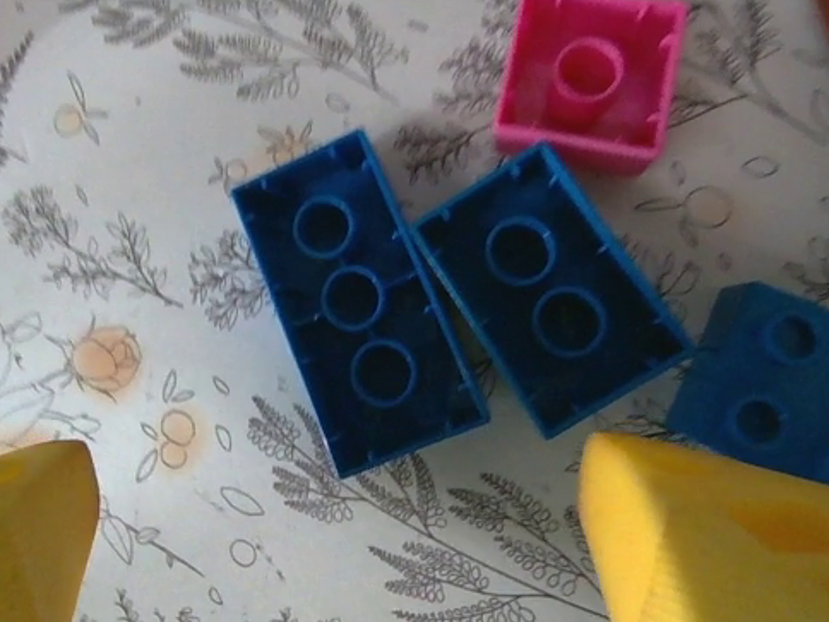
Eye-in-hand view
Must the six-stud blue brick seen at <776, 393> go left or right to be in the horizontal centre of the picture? Left
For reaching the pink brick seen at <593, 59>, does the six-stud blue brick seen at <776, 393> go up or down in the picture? Up
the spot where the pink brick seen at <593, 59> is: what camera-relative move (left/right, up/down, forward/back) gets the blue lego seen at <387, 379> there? 41 millimeters right; 64 millimeters up; 1 millimeter back
